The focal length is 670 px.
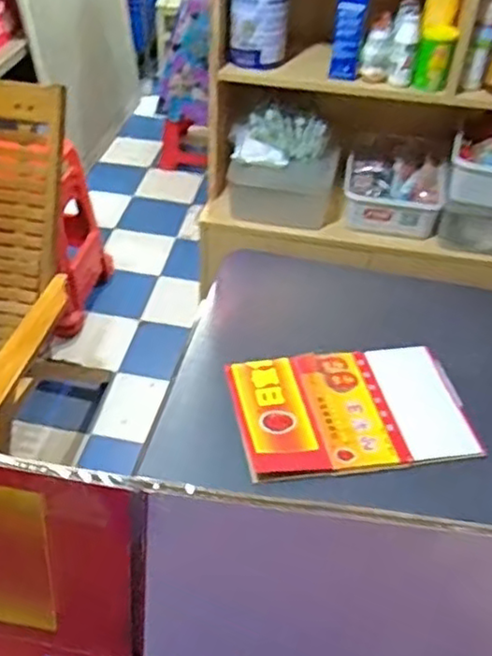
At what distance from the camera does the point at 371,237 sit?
161.9cm

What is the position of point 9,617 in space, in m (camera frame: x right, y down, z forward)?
(-0.102, 0.125, 0.278)

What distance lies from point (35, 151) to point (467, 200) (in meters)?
0.992

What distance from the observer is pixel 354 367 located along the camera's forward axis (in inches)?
38.67

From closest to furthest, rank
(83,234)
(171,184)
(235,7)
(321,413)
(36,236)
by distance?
(321,413) < (235,7) < (36,236) < (83,234) < (171,184)

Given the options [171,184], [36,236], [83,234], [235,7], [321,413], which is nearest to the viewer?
[321,413]

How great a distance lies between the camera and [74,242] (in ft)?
7.065

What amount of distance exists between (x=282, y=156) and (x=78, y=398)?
87.8 cm

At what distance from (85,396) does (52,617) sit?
1672 millimetres

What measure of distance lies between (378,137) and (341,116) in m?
0.104

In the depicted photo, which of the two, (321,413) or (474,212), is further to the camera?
(474,212)

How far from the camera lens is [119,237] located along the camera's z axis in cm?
256.2

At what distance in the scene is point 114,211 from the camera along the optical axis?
263.3 centimetres

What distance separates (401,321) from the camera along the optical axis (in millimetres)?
1101

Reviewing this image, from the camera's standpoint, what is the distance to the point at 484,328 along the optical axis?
3.411 feet

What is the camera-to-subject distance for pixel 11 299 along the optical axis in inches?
65.14

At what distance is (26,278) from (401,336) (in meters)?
0.983

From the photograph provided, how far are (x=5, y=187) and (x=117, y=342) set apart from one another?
64.9 centimetres

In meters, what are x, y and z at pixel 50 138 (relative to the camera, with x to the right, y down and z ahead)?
(-0.450, -0.437, 1.533)

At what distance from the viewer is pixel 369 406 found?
925 millimetres

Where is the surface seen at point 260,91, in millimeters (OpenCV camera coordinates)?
(32, -540, 1548)

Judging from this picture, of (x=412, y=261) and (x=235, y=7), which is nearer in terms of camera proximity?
(x=235, y=7)
